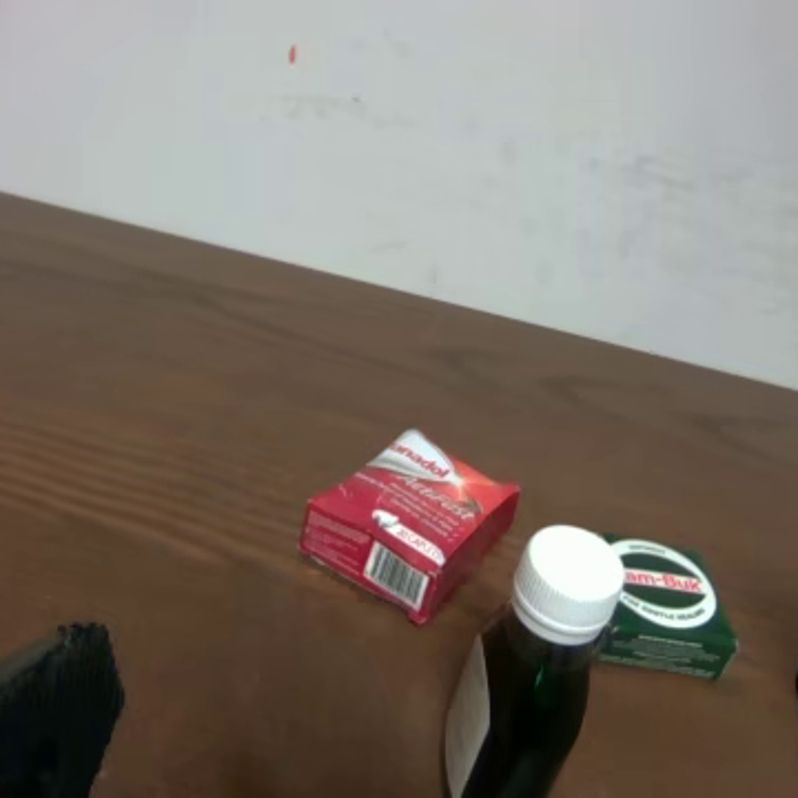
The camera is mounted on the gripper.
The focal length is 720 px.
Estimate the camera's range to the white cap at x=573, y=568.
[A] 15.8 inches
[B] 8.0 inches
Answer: [B]
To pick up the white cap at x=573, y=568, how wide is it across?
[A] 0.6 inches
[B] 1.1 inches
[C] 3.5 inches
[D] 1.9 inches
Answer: [B]
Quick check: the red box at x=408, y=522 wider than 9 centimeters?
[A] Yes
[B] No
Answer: [B]
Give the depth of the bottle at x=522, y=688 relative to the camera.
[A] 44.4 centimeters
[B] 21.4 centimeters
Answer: [B]
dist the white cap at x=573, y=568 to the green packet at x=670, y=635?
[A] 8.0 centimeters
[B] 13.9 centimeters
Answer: [B]
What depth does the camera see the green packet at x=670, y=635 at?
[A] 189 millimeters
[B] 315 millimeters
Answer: [B]
